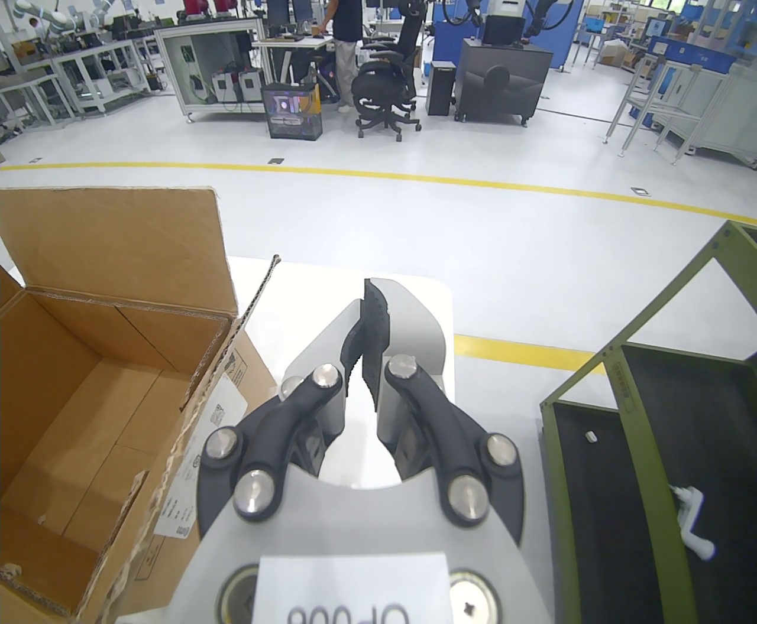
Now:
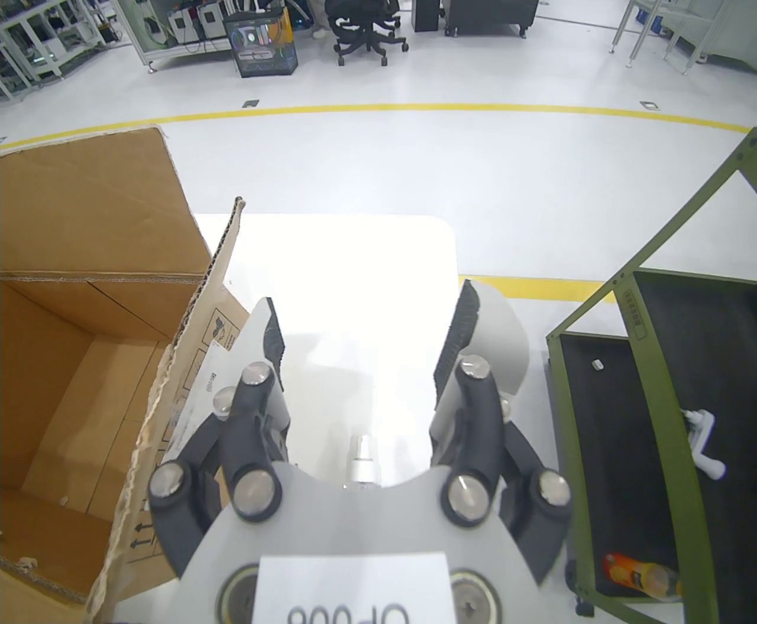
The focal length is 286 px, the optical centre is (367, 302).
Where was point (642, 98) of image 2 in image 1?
[633, 185]
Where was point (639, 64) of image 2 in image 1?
[631, 154]
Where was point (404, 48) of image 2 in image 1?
[417, 128]
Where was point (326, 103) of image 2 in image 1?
[345, 167]
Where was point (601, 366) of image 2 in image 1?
[594, 438]
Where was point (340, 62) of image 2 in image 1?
[360, 135]
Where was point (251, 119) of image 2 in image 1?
[276, 175]
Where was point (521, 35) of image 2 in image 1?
[523, 124]
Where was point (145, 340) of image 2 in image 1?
[150, 367]
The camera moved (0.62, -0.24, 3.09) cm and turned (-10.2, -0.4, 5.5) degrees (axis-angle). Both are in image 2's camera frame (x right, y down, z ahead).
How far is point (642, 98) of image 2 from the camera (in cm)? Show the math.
In image 1: (633, 185)
Lens distortion: too large to triangulate
Depth ~ 182.5 cm
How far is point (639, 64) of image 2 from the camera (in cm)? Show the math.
In image 1: (631, 154)
Lens distortion: too large to triangulate
Depth ~ 211.5 cm
